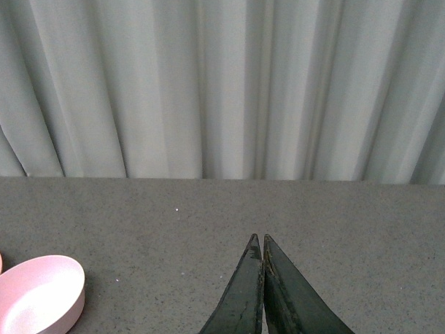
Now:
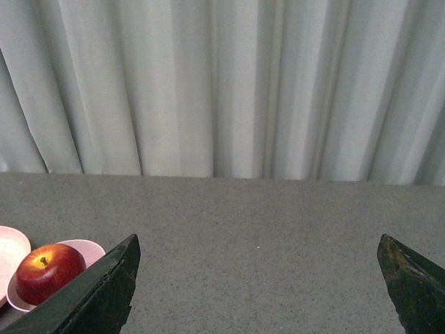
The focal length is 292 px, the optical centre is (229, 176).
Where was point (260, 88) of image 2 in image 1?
[250, 85]
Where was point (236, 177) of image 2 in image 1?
[226, 178]
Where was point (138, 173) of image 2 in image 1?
[122, 176]
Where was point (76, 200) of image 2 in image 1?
[55, 206]
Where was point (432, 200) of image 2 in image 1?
[429, 200]
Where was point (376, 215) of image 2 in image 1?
[373, 217]
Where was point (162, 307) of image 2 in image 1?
[145, 325]
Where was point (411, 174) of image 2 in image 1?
[408, 173]
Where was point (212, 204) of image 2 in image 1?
[201, 208]
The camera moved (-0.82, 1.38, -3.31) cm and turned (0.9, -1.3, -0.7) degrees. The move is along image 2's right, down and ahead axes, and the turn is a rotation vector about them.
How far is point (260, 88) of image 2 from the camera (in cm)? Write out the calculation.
Same point in image 1: (250, 85)
Lens distortion: small
Without the rotation = (250, 85) rotated by (-0.9, 1.3, 0.7) degrees = (258, 90)
Disparity in x = 258 − 260 = -2 px, too small to triangulate
Depth by eye ≈ 60.0 cm
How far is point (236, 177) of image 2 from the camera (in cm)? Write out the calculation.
Same point in image 1: (226, 178)
Lens distortion: small
Without the rotation = (226, 178) rotated by (-0.9, 1.3, 0.7) degrees = (233, 183)
Disparity in y = 183 − 177 = 6 px, too small to triangulate
Depth by eye ≈ 72.1 cm
